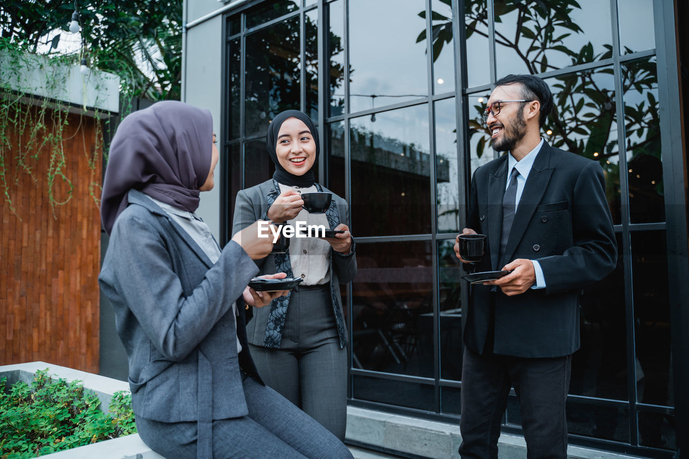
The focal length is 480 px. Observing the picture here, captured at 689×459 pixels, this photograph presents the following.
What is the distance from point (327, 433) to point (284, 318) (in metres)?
0.64

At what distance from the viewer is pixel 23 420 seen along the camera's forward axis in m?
2.45

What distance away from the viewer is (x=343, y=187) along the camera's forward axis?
409cm

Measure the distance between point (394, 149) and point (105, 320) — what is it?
4682mm

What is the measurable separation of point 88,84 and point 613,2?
5.14 meters

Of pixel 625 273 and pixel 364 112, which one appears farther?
pixel 364 112

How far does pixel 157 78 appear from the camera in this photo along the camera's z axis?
8758 millimetres

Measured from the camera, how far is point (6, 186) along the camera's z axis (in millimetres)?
4879

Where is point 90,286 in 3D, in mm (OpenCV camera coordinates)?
(-2972, 668, 5637)

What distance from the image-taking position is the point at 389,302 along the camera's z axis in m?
4.04

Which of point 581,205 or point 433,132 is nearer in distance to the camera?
point 581,205

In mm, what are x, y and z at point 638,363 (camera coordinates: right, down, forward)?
(1665, 759, 2725)

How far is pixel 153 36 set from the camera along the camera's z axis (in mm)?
7668

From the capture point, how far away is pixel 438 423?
3.32m

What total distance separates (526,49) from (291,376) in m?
2.59

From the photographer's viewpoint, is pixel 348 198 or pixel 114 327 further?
pixel 114 327

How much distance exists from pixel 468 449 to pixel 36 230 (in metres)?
5.10

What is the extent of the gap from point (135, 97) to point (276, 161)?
6398mm

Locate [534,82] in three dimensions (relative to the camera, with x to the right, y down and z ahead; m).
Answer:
(0.81, -0.63, 2.07)

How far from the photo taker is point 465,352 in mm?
2100

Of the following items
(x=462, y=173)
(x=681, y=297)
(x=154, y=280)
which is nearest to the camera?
(x=154, y=280)

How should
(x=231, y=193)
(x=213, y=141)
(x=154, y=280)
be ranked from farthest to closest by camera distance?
(x=231, y=193) > (x=213, y=141) > (x=154, y=280)

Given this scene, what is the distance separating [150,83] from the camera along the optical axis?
8.22 m
